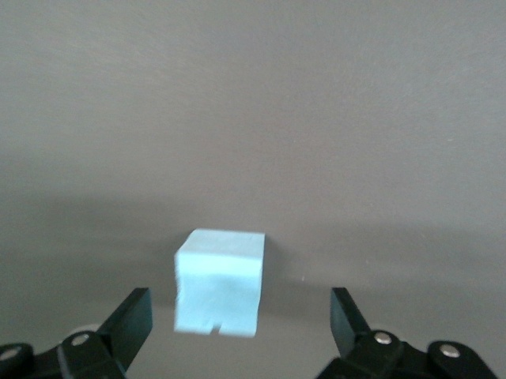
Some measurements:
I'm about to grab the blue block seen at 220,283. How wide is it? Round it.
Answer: About 6 centimetres.
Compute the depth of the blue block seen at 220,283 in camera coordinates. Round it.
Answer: About 22 centimetres.
